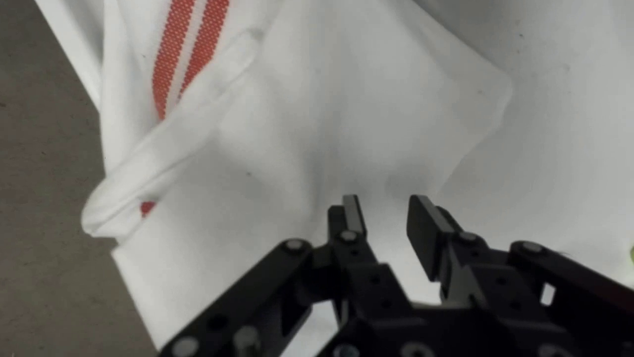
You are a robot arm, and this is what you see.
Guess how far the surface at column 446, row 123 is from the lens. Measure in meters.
0.217 meters
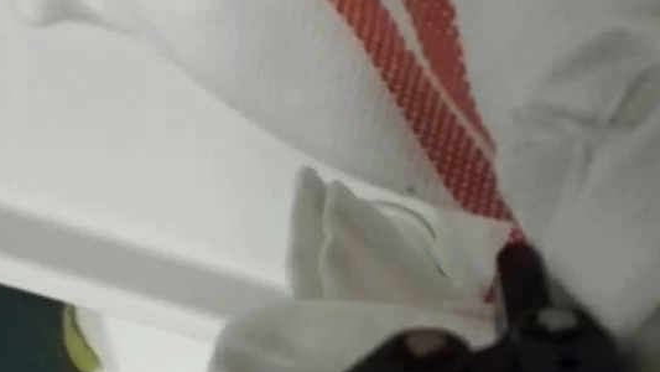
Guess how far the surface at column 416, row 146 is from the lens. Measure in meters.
0.162 meters
